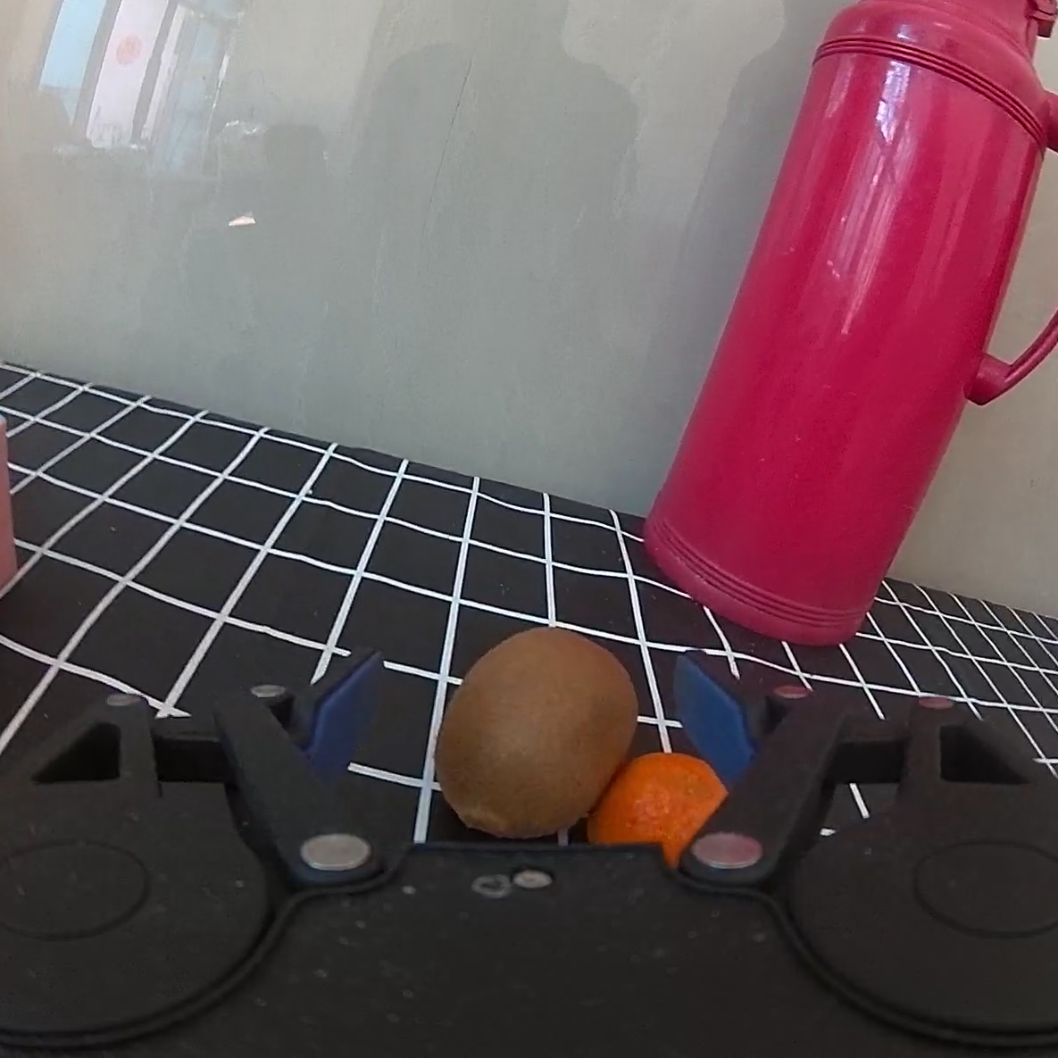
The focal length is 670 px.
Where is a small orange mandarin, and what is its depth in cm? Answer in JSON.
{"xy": [657, 800], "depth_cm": 14.7}
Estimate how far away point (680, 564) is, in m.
0.32
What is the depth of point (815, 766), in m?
0.07
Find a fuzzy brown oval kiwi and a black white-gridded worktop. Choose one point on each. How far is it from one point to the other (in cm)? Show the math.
Fuzzy brown oval kiwi: pixel (537, 746), depth ≈ 14.9 cm
Black white-gridded worktop: pixel (237, 523), depth ≈ 25.2 cm
Offset in the image plane ≈ 13.0 cm
Depth offset = 25.2 − 14.9 = 10.3 cm
Straight-line distance = √(offset in the image plane² + depth offset²) = √(13.0² + 10.3²) = 16.6 cm
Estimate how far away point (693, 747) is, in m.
0.21
